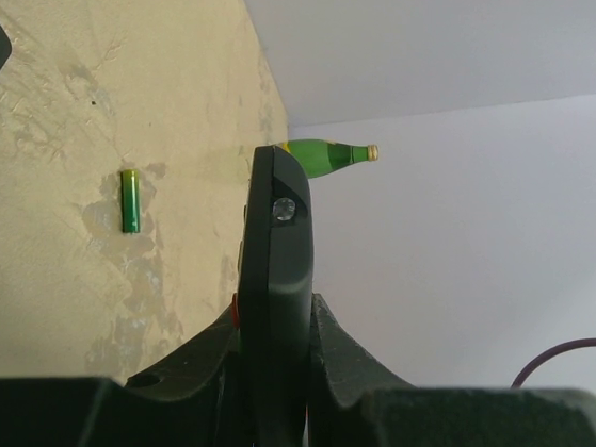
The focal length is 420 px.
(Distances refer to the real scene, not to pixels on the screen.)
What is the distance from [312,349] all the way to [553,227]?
89.1 cm

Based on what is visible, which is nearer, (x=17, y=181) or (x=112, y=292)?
(x=17, y=181)

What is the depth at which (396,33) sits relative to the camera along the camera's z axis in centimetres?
70.5

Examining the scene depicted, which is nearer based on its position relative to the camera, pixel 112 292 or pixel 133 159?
pixel 112 292

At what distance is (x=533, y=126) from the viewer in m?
0.89

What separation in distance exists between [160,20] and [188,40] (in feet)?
0.19

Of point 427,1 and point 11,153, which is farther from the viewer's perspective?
point 427,1

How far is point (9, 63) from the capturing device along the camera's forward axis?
19.8 cm

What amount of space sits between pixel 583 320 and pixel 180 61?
818 mm

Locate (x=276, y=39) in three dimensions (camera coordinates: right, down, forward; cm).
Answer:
(-3.6, -31.6, 71.9)

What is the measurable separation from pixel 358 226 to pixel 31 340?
74.2cm

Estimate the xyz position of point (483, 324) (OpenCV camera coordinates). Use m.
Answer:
(0.360, 0.195, 0.790)

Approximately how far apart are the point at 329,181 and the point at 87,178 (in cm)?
71.8

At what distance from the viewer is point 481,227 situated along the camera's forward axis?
0.85 m

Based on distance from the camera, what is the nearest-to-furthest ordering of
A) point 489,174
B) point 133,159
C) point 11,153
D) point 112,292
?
point 11,153 < point 112,292 < point 133,159 < point 489,174

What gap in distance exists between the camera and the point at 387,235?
2.872ft

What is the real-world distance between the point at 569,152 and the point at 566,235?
184mm

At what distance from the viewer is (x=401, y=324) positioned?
0.82m

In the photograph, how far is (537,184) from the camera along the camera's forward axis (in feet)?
2.79

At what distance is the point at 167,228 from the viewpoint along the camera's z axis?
1.128 ft

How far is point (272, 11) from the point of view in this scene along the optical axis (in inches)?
25.95

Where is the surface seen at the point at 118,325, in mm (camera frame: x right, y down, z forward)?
(-115, 66, 267)

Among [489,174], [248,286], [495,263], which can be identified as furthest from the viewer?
[489,174]
